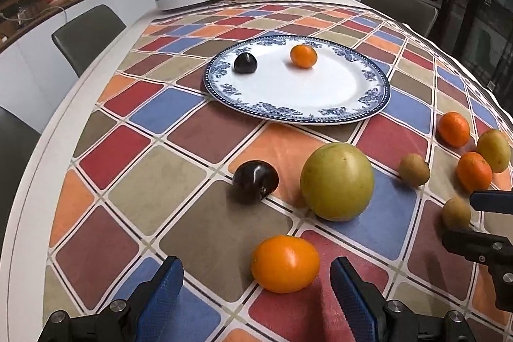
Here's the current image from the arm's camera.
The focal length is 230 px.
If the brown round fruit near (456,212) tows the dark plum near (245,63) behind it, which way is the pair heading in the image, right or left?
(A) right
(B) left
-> (A) right
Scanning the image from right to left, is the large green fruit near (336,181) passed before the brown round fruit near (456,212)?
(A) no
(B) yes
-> (A) no
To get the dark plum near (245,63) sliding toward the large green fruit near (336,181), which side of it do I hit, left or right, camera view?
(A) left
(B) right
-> (A) left
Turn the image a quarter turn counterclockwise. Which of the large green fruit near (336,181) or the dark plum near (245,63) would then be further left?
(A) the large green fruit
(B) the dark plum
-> (B) the dark plum
